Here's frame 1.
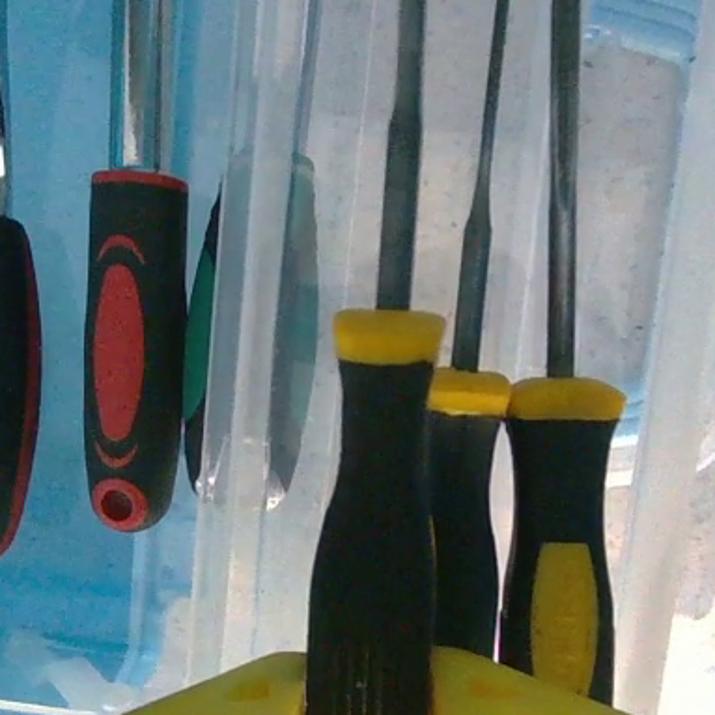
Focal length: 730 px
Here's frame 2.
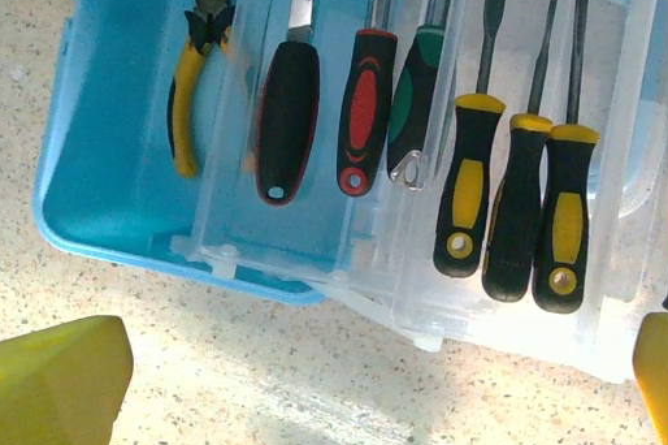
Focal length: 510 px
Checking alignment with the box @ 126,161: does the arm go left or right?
left
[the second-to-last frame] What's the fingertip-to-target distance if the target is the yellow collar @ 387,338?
45 millimeters
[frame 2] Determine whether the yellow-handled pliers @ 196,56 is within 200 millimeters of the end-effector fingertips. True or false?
false
